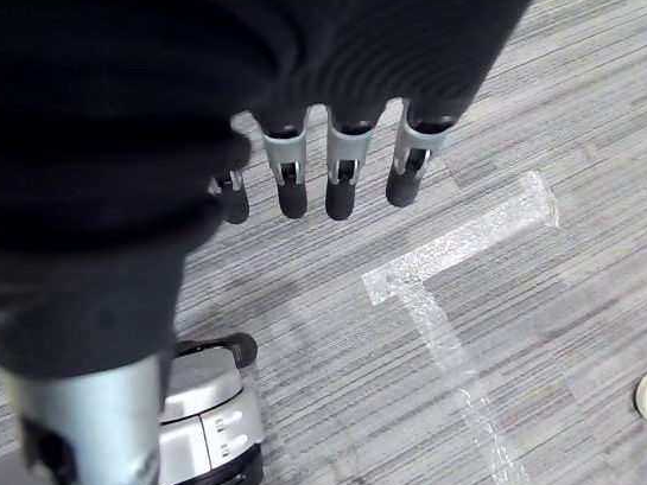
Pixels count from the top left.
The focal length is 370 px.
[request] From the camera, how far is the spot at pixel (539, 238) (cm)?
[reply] About 67.1 centimeters.
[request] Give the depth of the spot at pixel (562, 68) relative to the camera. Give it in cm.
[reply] About 78.6 centimeters.
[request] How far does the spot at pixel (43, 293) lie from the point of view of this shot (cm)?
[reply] About 5.7 centimeters.
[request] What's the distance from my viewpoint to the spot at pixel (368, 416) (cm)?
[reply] About 55.2 centimeters.
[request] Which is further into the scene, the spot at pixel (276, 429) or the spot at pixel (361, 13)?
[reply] The spot at pixel (276, 429).
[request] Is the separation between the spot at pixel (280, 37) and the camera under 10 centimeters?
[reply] Yes.
